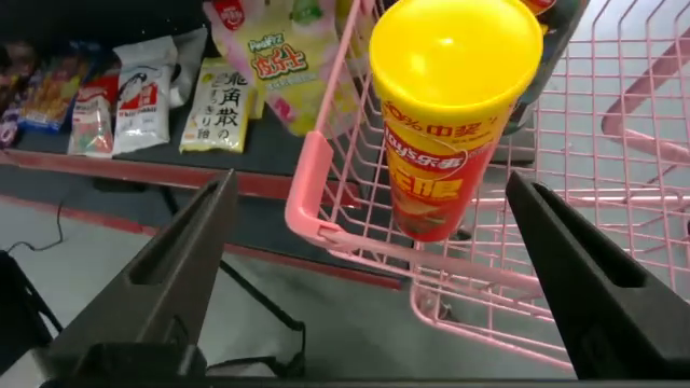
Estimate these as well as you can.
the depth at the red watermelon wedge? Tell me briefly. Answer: There isn't a red watermelon wedge in this view.
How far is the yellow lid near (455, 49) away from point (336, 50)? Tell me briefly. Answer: Roughly 0.281 m in a straight line.
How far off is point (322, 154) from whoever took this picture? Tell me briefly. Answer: Somewhere near 0.257 m.
